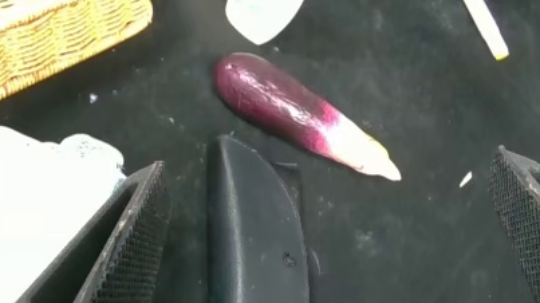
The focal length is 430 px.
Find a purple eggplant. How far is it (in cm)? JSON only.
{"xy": [259, 91], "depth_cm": 32.3}
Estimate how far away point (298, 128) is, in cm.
33.0
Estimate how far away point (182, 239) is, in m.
0.295
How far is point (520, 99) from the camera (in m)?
0.462
